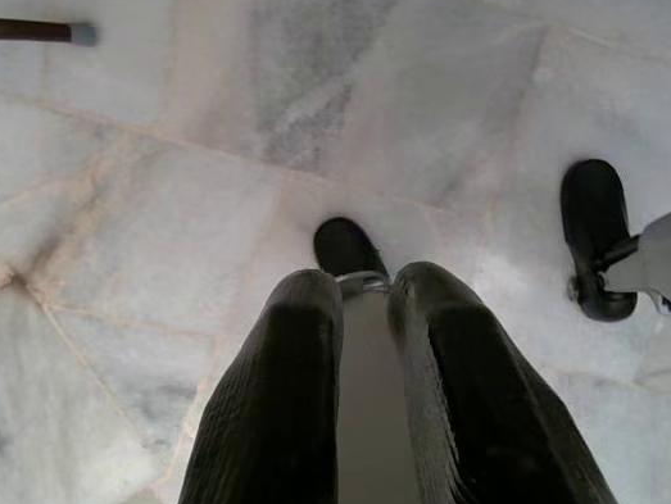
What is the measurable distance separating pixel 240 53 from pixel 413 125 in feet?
0.758

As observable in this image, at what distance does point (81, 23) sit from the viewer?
24.62 inches

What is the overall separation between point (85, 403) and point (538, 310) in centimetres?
60.2

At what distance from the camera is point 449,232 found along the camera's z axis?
65.1 cm

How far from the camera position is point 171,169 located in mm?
646

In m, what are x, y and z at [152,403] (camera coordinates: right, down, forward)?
(-0.242, 0.199, 0.675)

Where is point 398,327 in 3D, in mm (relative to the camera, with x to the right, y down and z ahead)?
(11, 13, 91)

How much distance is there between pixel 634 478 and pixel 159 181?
0.729 metres

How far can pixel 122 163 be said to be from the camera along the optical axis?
25.39 inches

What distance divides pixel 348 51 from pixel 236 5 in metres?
0.148

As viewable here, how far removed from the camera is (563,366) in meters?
0.667

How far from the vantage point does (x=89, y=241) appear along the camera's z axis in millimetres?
654

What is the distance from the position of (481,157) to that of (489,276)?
0.149 metres

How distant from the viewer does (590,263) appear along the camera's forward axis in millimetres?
631

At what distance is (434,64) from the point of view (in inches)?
24.89

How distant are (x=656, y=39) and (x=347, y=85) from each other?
14.85 inches

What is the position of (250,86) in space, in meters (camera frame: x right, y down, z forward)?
(-0.105, -0.205, 0.637)

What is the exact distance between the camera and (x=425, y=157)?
2.111ft
